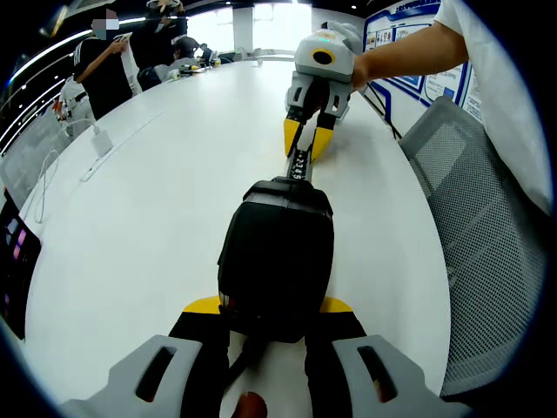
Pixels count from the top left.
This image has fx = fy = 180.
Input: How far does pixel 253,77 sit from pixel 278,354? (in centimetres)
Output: Around 86.9 cm
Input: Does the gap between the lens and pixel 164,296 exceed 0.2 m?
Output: No
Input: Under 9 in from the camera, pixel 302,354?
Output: Yes
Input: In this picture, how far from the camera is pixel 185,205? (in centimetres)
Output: Around 18.1 cm
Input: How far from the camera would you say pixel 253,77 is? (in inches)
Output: Around 25.0 in
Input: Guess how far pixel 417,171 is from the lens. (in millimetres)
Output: Around 276 mm
